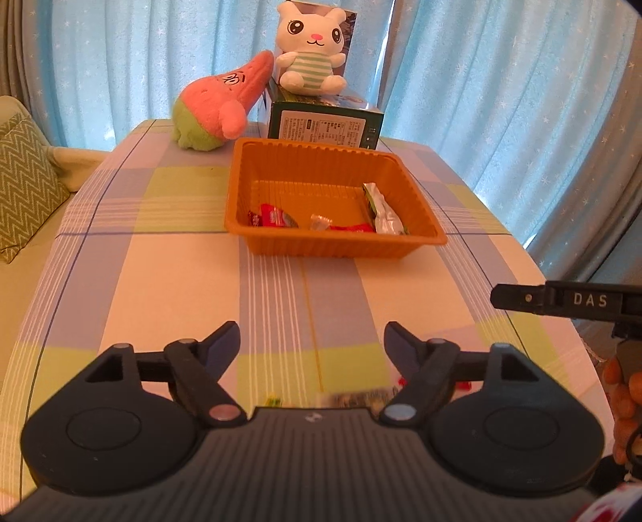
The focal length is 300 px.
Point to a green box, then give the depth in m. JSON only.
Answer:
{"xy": [325, 128], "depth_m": 0.488}

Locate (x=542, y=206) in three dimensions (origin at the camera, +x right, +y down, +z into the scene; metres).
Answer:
(0.830, -0.170, 0.842)

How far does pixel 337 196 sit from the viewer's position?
0.477 meters

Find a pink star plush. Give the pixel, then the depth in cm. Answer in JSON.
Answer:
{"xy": [218, 110], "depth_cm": 47.3}

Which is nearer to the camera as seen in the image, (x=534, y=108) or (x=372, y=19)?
(x=372, y=19)

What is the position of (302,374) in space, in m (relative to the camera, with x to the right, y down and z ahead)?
(-0.010, 0.113, 0.266)

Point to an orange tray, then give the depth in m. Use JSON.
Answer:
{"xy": [425, 237], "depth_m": 0.351}

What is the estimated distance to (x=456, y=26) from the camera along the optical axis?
570 millimetres

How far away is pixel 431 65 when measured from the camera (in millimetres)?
680

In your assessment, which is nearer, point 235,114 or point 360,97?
point 235,114

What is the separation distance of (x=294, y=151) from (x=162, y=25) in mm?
651

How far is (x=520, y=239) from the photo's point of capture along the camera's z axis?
96.2 centimetres

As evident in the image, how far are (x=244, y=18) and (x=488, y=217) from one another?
80.1cm

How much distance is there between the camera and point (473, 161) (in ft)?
2.723

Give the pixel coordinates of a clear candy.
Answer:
(319, 222)

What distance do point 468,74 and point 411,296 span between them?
703 mm

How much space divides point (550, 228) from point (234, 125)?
125.3 centimetres

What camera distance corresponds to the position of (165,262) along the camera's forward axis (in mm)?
327

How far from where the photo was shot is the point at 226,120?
1.537 feet

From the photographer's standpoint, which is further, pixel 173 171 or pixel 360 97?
pixel 360 97

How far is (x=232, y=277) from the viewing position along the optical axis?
0.332 metres

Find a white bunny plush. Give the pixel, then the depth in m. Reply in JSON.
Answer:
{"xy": [311, 52], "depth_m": 0.420}

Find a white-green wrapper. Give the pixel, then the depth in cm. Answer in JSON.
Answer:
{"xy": [384, 214], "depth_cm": 42.8}
